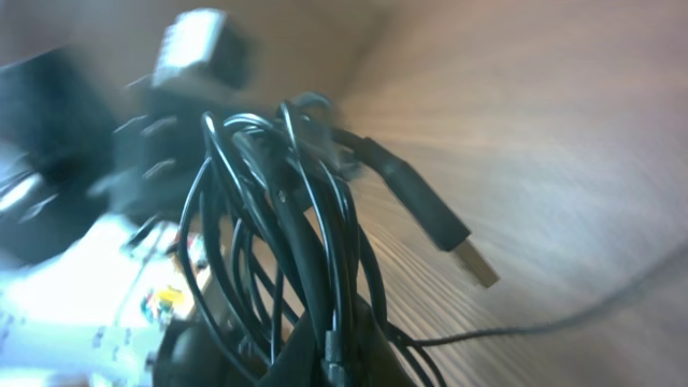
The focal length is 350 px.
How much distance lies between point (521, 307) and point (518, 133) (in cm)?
16.3

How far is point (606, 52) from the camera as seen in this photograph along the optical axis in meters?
0.28

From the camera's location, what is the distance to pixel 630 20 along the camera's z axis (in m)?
0.28

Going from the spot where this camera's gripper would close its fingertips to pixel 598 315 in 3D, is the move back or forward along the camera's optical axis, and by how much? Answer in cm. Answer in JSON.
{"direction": "forward", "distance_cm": 10.8}

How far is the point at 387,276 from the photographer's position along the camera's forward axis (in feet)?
1.28

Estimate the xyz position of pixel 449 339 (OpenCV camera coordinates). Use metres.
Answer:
(0.089, 0.119, 0.282)

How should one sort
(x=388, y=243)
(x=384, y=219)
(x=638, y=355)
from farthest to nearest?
(x=384, y=219)
(x=388, y=243)
(x=638, y=355)

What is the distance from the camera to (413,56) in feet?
2.06

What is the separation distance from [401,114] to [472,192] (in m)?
0.25

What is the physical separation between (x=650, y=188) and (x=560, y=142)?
0.08m

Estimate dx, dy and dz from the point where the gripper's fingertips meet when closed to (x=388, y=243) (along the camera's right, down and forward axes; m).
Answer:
(0.058, 0.026, 0.325)

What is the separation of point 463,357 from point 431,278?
8.0 cm

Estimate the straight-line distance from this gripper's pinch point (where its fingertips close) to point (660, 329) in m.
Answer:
0.19

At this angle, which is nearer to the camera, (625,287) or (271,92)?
(625,287)

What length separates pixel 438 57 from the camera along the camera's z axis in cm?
54.1

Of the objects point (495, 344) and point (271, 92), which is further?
point (271, 92)

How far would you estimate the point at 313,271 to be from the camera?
0.08 metres

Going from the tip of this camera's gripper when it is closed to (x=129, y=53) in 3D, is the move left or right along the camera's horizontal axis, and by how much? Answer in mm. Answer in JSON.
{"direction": "left", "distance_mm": 504}

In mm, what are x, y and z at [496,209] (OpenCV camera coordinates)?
(136, 14, 304)

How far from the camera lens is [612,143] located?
0.798 ft

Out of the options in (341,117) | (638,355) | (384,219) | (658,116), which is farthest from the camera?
(341,117)

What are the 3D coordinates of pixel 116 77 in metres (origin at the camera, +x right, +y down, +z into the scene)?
(-0.539, -0.276, 0.831)

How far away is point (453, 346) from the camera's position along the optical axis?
0.907ft

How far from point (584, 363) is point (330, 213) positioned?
0.20m

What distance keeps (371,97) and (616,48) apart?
47.5cm

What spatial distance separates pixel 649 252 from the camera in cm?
19.6

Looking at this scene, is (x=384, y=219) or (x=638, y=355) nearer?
(x=638, y=355)
